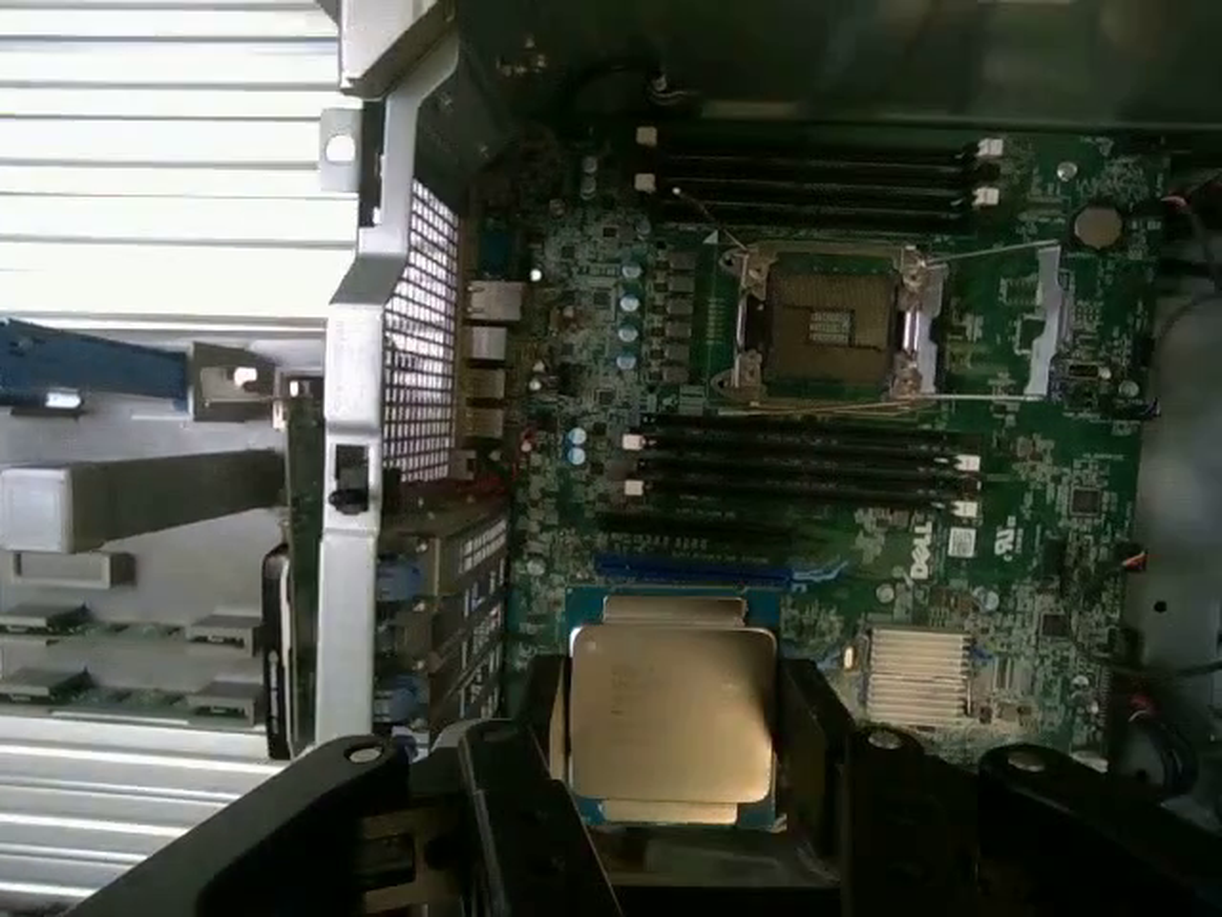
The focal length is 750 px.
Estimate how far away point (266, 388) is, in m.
0.388
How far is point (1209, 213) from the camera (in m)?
0.335
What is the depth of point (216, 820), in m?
0.080
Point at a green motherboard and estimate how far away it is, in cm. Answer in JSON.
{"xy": [736, 415], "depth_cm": 35.3}
